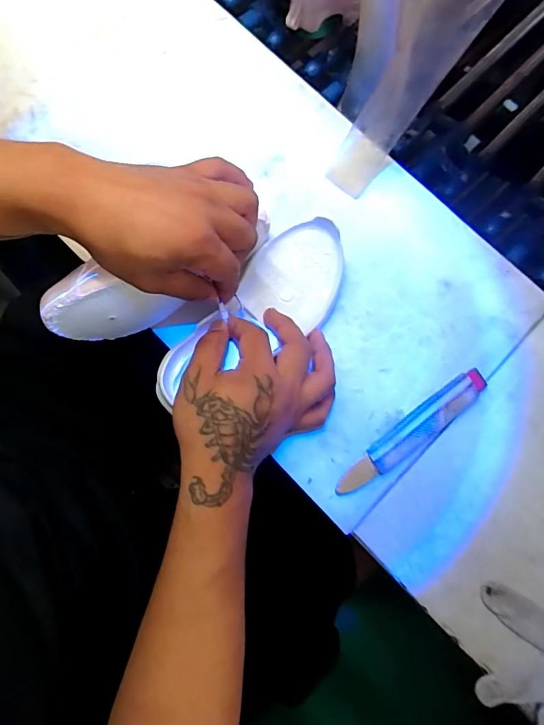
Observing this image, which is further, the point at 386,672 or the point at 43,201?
the point at 386,672

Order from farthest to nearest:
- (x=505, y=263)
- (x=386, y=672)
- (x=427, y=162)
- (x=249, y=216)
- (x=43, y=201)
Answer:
(x=386, y=672) > (x=427, y=162) > (x=505, y=263) > (x=249, y=216) > (x=43, y=201)

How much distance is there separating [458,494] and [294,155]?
36.0 cm

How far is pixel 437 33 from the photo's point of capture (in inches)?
12.66

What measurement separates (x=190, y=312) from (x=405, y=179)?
0.834 feet

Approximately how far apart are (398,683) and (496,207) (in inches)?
57.42

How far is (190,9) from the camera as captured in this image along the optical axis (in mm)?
479

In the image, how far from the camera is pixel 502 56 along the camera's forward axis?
20.36 inches

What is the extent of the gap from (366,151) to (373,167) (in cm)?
1.8

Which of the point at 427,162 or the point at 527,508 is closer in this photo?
the point at 527,508

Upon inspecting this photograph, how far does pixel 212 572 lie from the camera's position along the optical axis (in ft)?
0.968

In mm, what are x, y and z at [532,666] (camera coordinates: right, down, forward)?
(213, 248, 357)

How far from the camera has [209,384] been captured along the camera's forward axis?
326 mm

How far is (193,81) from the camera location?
0.466 meters

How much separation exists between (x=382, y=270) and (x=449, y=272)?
0.064 meters

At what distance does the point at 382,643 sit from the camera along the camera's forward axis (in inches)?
60.31

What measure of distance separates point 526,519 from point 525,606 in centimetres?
7.0

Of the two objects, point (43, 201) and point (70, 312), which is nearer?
point (43, 201)

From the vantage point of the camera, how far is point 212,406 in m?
0.316

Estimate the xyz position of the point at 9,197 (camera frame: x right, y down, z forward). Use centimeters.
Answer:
(-16.2, -10.2, 26.9)

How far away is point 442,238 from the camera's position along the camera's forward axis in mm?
426

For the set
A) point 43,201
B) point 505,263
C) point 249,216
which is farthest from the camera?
point 505,263

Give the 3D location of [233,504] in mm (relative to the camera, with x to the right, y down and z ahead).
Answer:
(-28, 102, 316)
